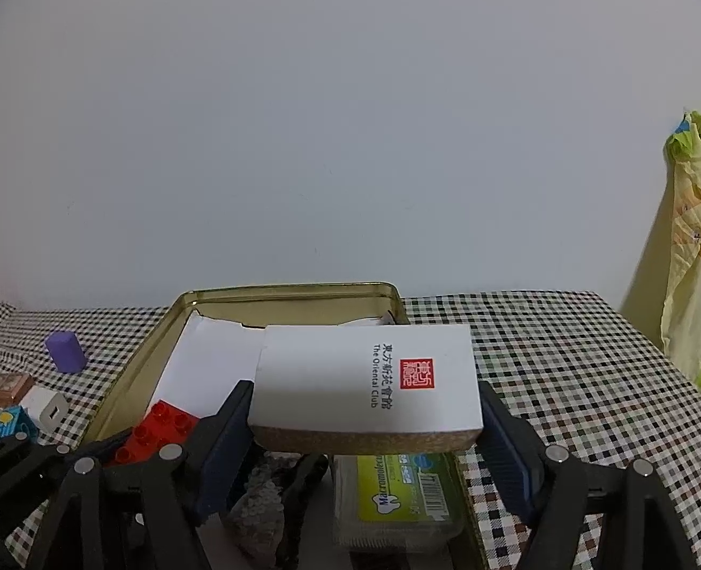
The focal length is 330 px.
Prompt: What depth does the camera see the surface at x=182, y=484 at?
Response: 6.1 centimetres, roughly.

Prompt: Where in the image can you see the red seal?
Response: x=417, y=374

